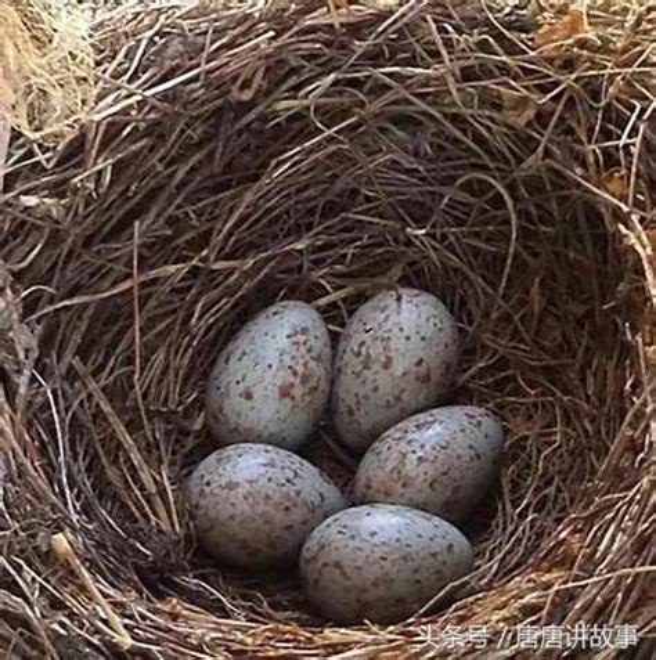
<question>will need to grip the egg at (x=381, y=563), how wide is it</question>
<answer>About 0.8 in</answer>
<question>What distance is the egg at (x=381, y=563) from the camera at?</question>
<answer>About 15.1 in</answer>
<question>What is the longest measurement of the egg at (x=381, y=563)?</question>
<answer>About 1.1 in</answer>
